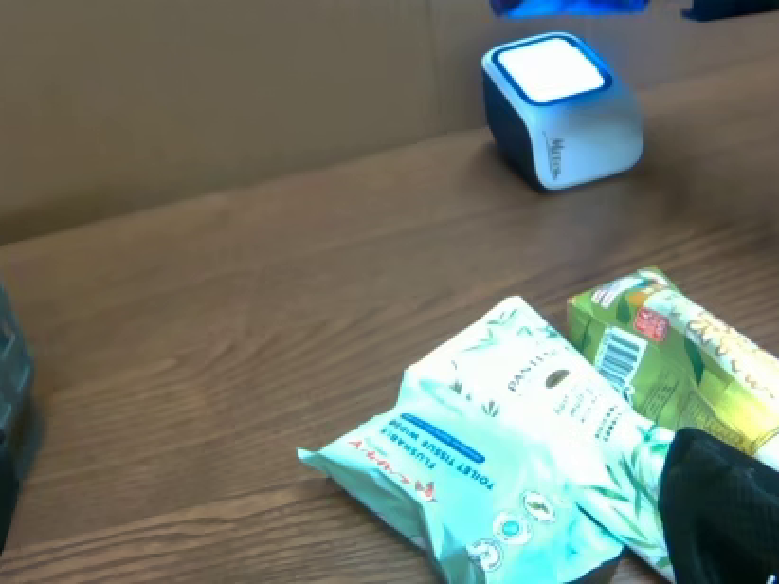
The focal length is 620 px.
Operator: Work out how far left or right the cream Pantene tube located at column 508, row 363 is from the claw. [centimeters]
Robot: From here, 8.7 cm to the right.
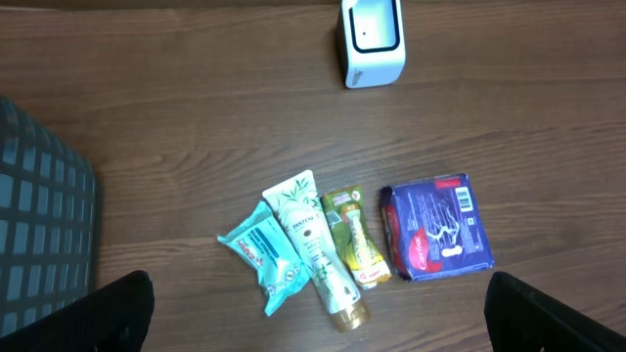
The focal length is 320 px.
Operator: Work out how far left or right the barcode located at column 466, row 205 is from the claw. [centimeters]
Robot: From here, 20.5 cm to the right.
